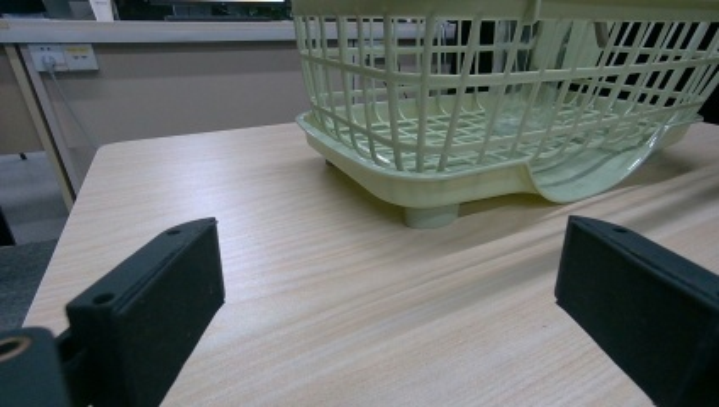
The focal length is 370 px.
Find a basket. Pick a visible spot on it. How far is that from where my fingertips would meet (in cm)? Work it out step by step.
Where the fingertips would meet: pixel (391, 228), depth ≈ 11.4 cm
Basket: pixel (473, 128), depth ≈ 43.6 cm
Forward = object depth - fingertip depth = 43.6 - 11.4 = 32.2 cm
Right of the fingertips ≈ 12.6 cm
Down from the fingertips ≈ -9.7 cm
Straight-line distance = √(forward² + right² + down²) = √(32.2² + 12.6² + (-9.7)²) = 35.9 cm
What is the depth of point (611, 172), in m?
0.34
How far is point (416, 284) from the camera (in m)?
0.21
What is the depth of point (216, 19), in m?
1.47
